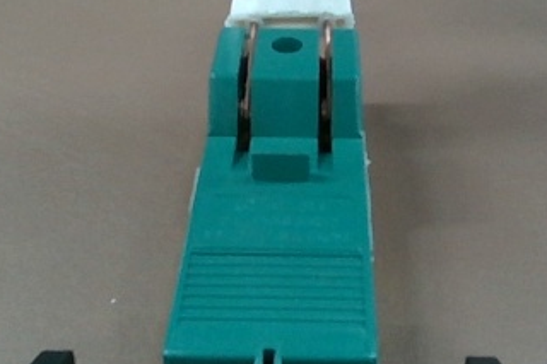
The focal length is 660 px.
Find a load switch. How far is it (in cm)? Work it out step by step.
Location: (274, 241)
Opposite edges: (192, 202), (370, 202)
Span in the image = 370 − 192 = 178 px
Real span ≈ 4.4 cm
Distance from the camera = focal length × real span / span in the image = 660 × 4.4 / 178 = 16.3 cm
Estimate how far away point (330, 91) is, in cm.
18.2
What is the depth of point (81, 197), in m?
0.209
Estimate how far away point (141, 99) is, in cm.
25.1
